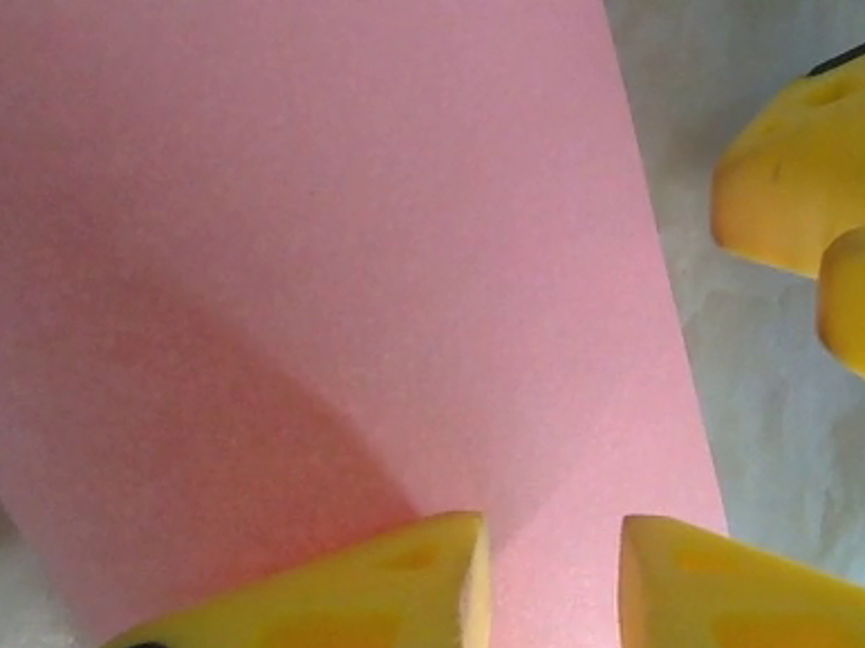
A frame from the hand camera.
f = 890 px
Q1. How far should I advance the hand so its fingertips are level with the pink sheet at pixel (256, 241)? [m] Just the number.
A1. 0.03

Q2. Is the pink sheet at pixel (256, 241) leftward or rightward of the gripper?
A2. left

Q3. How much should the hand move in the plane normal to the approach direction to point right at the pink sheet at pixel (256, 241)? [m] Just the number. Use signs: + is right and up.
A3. -0.04, 0.02

